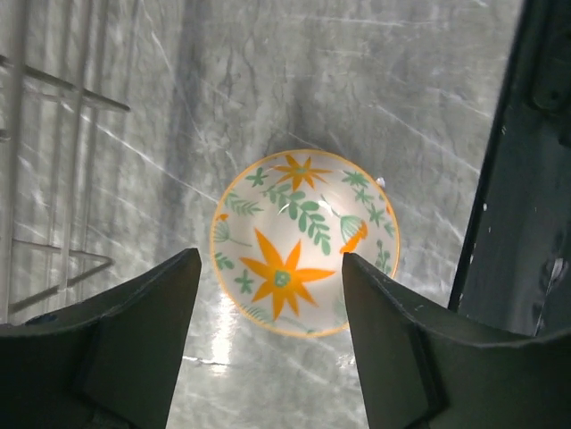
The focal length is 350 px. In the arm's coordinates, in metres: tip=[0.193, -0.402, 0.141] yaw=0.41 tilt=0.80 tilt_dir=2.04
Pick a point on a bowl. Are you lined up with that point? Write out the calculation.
Bowl: at (302, 207)
Going straight down, the gripper lands at: (286, 226)
Gap right in the image ≈ 0.011 m
Gap up in the image ≈ 0.015 m
Image right, in the arm's axes = (cos(yaw), sin(yaw)) = (cos(0.41), sin(0.41)) = (0.917, 0.399)
Image up, in the arm's axes = (-sin(yaw), cos(yaw)) = (-0.399, 0.917)
Move = gap right · image right + gap up · image up = 0.011 · (0.917, 0.399) + 0.015 · (-0.399, 0.917) = (0.004, 0.018) m
Target = tip + move = (0.193, -0.402) + (0.004, 0.018) = (0.197, -0.384) m
Distance to move = √(0.004² + 0.018²) = 0.018 m
Lined up (within 0.02 m)? 0.018 < 0.02, so yes
